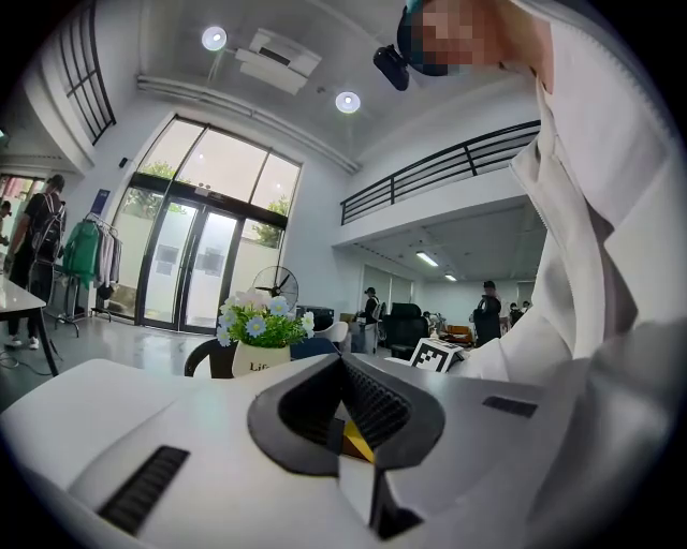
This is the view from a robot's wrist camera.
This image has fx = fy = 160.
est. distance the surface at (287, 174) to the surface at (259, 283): 272 cm.
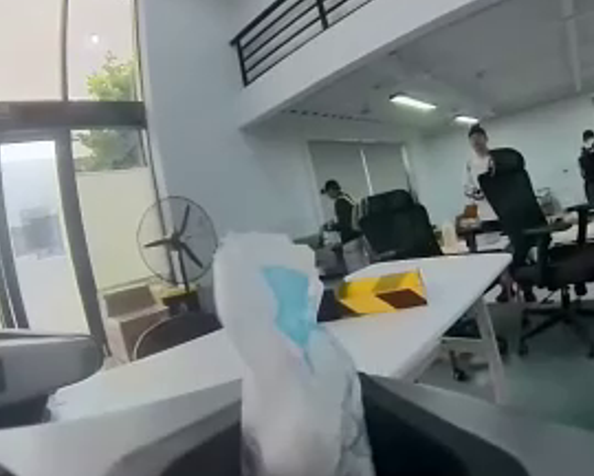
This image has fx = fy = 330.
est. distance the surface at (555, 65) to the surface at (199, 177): 504 cm.
